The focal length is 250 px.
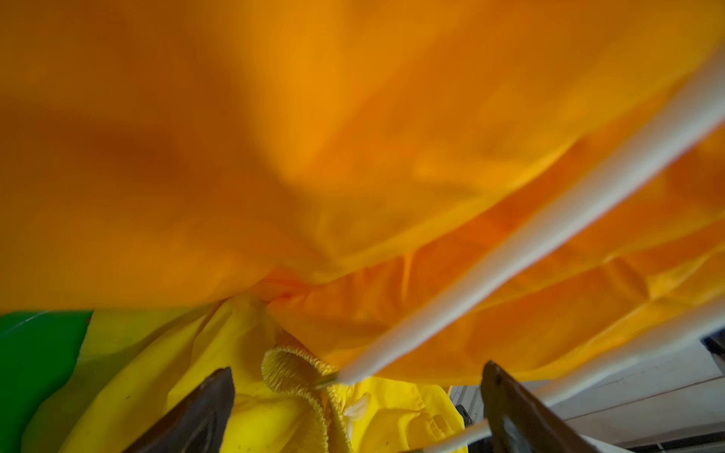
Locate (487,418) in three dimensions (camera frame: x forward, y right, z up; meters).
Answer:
(0.090, 0.047, -0.062)

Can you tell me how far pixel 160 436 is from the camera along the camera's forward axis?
6.4cm

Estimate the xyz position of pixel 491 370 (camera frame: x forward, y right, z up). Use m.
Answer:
(0.087, 0.047, -0.045)

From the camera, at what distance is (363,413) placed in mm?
284

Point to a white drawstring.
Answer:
[509,255]

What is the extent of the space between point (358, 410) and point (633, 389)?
66.1 cm

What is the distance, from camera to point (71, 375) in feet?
0.576

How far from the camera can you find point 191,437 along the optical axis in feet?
0.237

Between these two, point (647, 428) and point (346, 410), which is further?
point (647, 428)

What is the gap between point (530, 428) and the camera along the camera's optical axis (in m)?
0.068

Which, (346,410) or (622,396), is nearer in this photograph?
(346,410)

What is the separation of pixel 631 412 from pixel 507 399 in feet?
2.577

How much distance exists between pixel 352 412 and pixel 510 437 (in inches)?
9.15

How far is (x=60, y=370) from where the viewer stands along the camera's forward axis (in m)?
0.170

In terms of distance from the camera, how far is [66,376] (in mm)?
173

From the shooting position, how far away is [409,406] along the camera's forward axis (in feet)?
1.070
